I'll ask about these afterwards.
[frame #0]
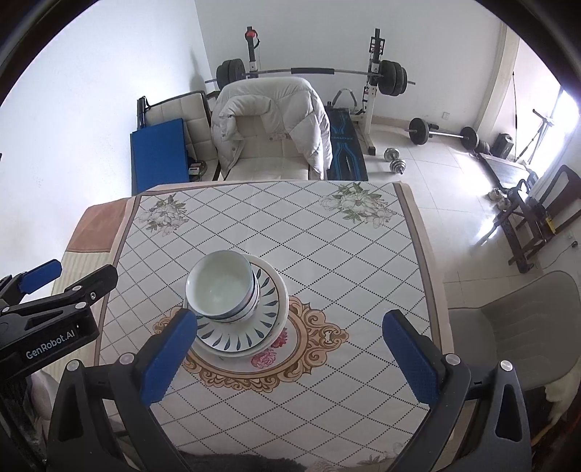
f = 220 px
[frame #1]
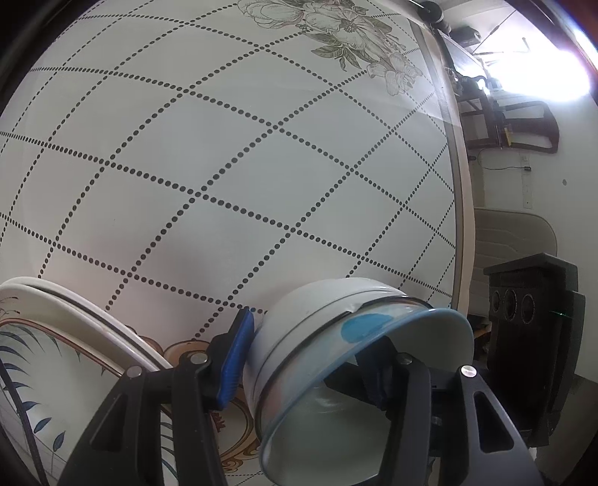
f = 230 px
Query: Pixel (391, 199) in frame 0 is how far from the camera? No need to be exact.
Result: 54 centimetres
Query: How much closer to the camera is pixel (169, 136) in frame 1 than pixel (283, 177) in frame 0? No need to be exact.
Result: 93 centimetres
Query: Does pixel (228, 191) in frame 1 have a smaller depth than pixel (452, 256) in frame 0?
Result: Yep
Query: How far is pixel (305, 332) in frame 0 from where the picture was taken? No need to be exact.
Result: 40 centimetres
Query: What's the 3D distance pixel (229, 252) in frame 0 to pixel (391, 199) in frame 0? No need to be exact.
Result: 43 centimetres
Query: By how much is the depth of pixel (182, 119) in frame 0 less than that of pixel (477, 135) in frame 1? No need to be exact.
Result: 34 centimetres
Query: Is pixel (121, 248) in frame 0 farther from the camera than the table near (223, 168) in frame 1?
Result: Yep
